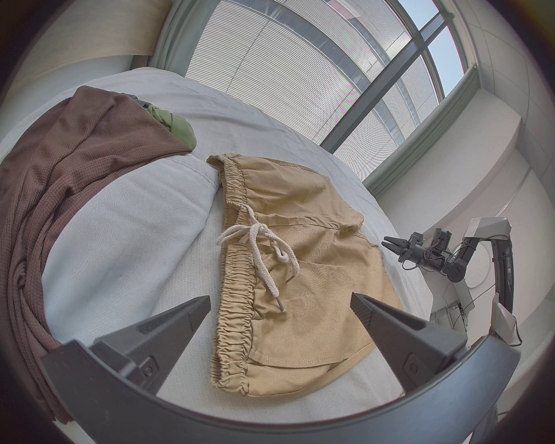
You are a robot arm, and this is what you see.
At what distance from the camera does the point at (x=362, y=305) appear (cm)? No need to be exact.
Approximately 8 centimetres.
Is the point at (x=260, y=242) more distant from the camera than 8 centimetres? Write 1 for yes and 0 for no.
1
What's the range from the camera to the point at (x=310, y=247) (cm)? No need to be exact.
Looks like 24 centimetres.
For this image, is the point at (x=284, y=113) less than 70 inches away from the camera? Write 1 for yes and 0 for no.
1
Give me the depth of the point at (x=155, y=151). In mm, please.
Approximately 138 millimetres.
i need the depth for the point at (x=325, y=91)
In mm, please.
Maybe 966 millimetres.
